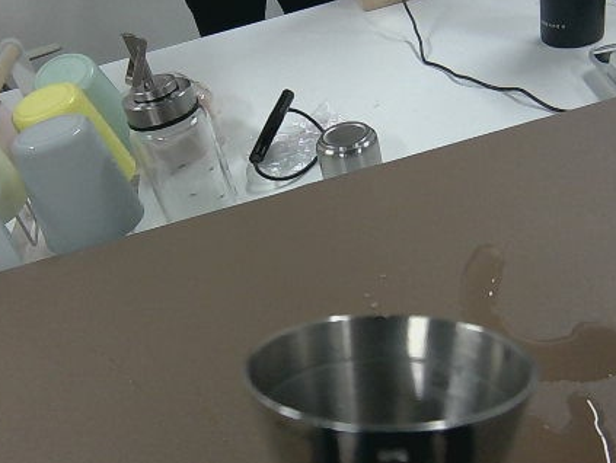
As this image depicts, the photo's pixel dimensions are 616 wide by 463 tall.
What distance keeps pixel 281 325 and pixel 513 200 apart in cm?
15.5

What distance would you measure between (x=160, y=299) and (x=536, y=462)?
22.3cm

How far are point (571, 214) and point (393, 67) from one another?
49.8 cm

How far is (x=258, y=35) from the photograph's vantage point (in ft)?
3.341

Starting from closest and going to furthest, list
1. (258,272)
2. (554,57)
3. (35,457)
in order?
(35,457) → (258,272) → (554,57)

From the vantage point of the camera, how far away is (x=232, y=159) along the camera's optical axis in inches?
28.76

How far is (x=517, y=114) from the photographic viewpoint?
674 mm

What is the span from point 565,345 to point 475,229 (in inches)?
3.80

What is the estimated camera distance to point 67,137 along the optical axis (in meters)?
0.465

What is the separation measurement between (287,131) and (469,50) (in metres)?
0.261

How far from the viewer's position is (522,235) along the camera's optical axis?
36.5cm

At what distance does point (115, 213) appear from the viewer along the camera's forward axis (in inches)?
19.45

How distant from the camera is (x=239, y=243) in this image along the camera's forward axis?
1.370 feet

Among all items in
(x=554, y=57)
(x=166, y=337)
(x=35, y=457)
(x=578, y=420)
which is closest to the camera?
(x=578, y=420)

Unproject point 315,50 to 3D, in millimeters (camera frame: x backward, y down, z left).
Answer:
(-929, -249, -10)

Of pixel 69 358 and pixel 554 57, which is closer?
pixel 69 358

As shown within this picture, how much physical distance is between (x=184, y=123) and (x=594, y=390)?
1.038 feet

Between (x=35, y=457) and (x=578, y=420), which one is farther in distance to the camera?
(x=35, y=457)

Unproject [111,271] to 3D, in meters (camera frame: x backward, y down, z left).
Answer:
(-0.423, 0.025, 0.121)

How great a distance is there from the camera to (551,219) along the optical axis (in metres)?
0.371

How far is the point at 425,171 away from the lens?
0.435 metres

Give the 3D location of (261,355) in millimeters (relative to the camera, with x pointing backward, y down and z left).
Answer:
(-217, 40, 15)

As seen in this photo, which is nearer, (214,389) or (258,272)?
(214,389)
